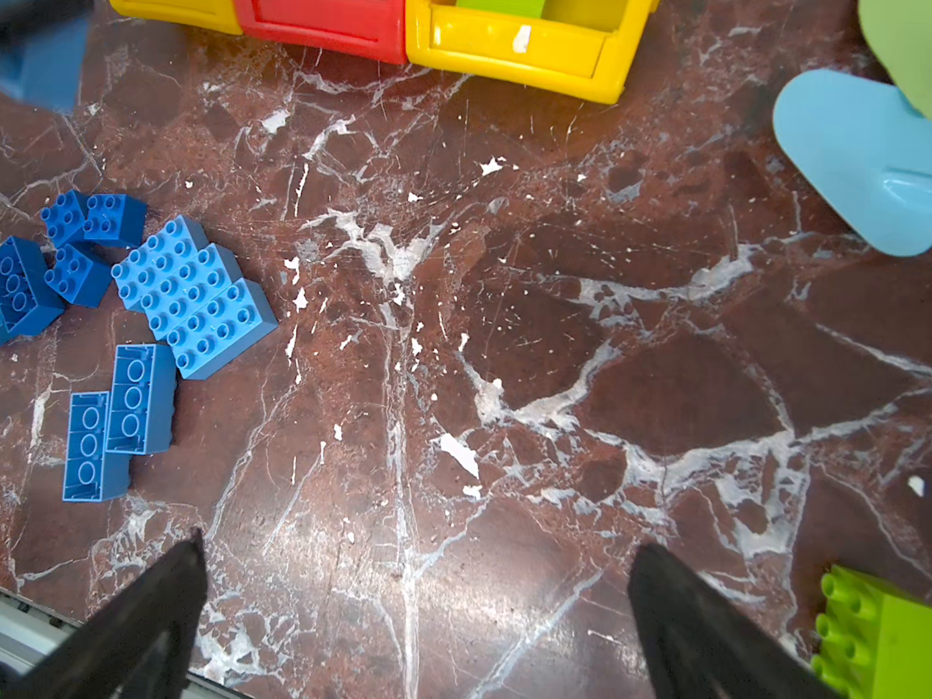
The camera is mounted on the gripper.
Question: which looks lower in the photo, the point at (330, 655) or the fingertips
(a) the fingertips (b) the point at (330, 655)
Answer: (b)

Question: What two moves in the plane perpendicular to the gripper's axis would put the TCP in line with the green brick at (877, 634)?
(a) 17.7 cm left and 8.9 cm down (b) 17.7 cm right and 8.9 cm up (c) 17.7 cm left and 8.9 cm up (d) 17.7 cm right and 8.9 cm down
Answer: (d)

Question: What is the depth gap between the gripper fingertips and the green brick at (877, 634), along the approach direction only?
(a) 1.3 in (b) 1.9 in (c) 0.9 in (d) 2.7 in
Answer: (a)

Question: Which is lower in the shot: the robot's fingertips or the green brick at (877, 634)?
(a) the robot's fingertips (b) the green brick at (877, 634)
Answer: (b)

